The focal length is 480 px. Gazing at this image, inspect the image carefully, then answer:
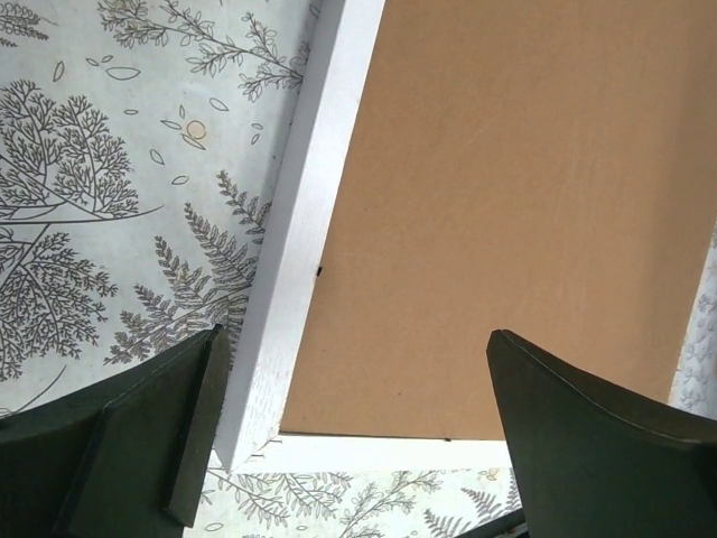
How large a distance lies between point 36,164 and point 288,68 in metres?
0.11

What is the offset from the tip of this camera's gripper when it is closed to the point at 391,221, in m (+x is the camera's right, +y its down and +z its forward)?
(0.015, -0.042, 0.072)

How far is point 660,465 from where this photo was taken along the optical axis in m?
0.06

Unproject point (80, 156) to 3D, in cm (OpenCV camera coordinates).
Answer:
(-10.3, -4.1, 17.8)

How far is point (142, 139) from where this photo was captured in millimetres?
188

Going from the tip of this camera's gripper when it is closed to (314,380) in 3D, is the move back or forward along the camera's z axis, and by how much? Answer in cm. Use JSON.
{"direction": "forward", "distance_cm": 6.4}

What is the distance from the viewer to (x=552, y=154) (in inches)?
10.35

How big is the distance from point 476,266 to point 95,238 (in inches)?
6.84

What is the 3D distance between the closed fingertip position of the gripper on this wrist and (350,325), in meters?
0.07

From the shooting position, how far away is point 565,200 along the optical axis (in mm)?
272

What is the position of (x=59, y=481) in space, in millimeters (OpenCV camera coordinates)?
(-42, 30, 67)

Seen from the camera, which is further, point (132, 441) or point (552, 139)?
point (552, 139)

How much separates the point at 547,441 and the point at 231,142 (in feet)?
0.55

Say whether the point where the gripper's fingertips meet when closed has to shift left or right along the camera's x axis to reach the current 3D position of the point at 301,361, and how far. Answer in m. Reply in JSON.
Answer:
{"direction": "left", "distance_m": 0.024}

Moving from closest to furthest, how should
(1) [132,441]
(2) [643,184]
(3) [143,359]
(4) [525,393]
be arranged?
(1) [132,441] < (4) [525,393] < (3) [143,359] < (2) [643,184]

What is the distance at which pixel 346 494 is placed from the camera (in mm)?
260

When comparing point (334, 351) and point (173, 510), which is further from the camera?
point (334, 351)

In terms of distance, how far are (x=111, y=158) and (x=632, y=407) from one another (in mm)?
186

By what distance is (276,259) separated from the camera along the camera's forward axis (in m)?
0.20

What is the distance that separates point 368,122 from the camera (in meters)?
0.21

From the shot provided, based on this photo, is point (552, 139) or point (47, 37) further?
point (552, 139)

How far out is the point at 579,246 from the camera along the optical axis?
283mm

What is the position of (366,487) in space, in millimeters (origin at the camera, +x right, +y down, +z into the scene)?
(5, 121, 266)

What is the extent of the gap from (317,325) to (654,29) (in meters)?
0.28

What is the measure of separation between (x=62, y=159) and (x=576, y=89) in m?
0.25

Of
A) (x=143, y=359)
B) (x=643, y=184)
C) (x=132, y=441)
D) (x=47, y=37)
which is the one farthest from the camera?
(x=643, y=184)

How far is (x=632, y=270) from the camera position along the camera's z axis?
0.31m
